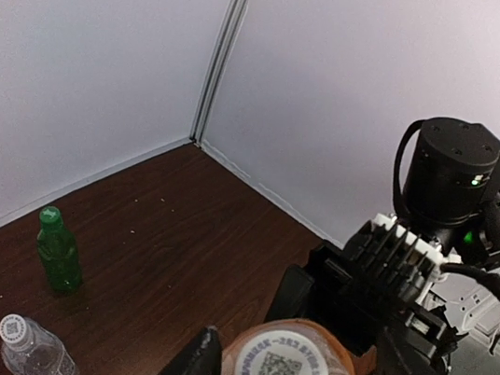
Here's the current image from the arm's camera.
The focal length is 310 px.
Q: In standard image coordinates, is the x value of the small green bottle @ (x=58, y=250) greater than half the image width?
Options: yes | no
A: no
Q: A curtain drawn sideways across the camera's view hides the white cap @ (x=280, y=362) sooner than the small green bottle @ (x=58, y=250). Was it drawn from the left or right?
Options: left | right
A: right
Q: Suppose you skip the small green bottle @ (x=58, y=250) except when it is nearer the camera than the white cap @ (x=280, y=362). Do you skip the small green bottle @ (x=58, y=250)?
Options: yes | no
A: yes
